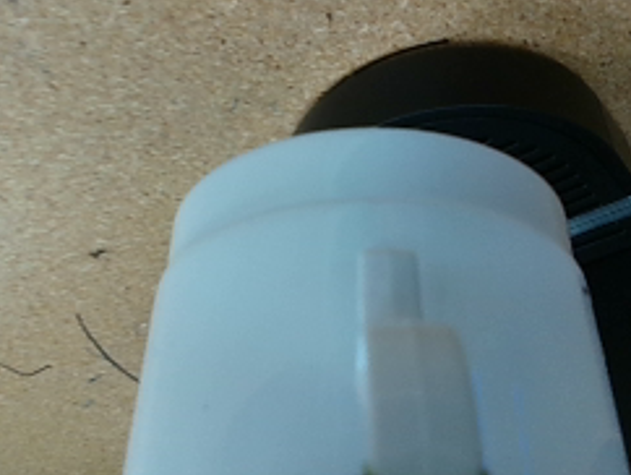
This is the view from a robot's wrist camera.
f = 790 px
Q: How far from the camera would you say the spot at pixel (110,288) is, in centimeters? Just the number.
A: 36.3
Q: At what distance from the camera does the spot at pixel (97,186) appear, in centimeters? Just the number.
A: 30.6
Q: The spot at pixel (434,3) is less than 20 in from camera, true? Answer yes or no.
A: Yes.
